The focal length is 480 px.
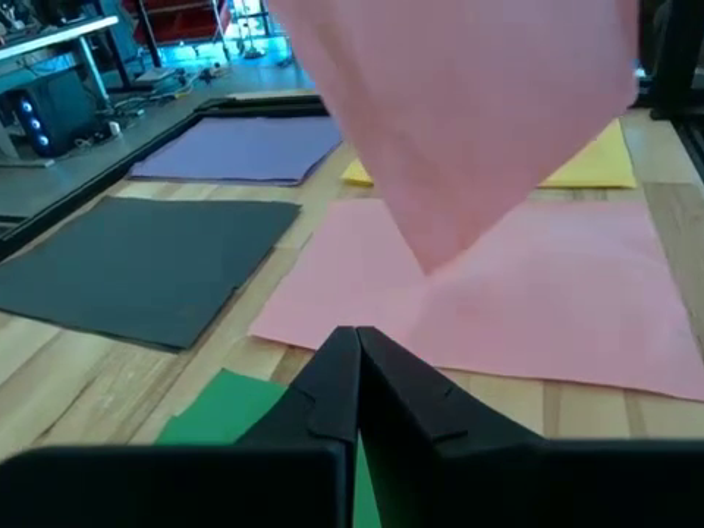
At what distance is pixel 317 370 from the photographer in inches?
3.18

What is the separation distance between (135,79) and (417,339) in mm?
4369

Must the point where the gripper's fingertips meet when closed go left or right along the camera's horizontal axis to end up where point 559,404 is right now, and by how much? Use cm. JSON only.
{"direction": "right", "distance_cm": 12.4}

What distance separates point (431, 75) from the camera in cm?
25.1

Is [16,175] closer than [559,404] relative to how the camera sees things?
No

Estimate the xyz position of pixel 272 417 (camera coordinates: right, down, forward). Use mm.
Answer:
(-11, 21, 64)

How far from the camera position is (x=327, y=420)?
0.209ft

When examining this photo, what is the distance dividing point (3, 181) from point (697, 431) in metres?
3.567

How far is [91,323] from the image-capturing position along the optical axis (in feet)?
1.352

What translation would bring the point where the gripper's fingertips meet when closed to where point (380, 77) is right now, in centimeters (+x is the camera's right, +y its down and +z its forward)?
(1.2, -11.6, 13.4)

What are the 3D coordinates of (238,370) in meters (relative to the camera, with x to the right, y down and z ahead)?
(-0.085, 0.080, 0.349)

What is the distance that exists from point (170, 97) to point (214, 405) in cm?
404.0

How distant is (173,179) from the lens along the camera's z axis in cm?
67.1

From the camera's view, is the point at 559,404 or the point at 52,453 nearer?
the point at 52,453

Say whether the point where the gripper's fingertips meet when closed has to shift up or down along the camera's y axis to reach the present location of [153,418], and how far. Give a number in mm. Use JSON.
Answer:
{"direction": "down", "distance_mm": 87}

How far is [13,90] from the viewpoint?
2788 mm

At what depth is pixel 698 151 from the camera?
0.544m

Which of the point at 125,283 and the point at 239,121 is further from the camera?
the point at 239,121

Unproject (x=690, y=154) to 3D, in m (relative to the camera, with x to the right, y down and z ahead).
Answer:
(0.371, -0.120, 0.547)

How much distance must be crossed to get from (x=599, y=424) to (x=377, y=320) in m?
0.163

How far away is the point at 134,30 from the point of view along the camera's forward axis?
3.998m

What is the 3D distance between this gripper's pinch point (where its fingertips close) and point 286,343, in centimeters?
26.6

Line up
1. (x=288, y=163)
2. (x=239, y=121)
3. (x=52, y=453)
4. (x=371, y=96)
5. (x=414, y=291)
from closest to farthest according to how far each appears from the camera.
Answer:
(x=52, y=453) → (x=371, y=96) → (x=414, y=291) → (x=288, y=163) → (x=239, y=121)

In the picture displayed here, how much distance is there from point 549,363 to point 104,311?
37.5cm

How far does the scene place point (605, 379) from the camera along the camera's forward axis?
0.309m

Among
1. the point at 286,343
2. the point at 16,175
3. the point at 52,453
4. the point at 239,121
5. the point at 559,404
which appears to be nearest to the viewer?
the point at 52,453

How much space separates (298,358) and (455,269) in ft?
0.530
